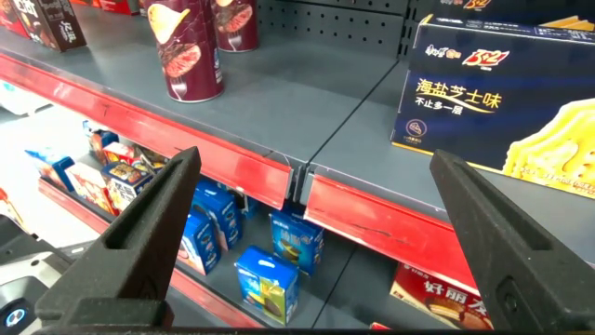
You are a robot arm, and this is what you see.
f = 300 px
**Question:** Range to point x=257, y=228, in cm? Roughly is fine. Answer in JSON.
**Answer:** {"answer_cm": 73}

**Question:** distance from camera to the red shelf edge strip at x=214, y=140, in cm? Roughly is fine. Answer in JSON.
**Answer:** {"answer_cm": 31}

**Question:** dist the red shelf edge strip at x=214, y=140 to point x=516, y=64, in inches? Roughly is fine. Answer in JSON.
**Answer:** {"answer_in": 10}

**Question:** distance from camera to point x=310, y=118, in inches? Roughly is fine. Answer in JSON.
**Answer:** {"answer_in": 13}

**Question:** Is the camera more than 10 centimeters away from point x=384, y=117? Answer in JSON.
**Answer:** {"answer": true}

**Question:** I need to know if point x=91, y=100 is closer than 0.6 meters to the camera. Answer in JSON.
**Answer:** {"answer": true}

